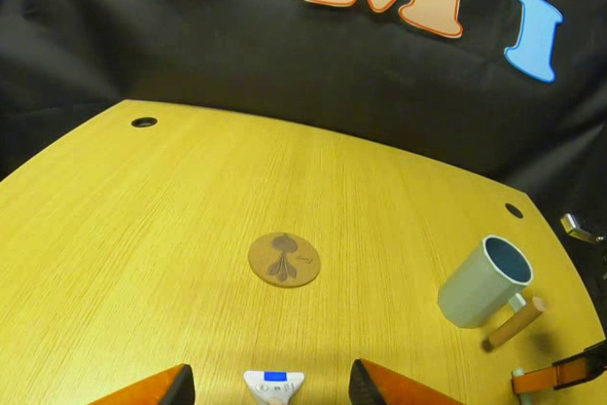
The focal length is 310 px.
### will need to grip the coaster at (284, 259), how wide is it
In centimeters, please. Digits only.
8.8

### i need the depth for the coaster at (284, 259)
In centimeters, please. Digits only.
37.7

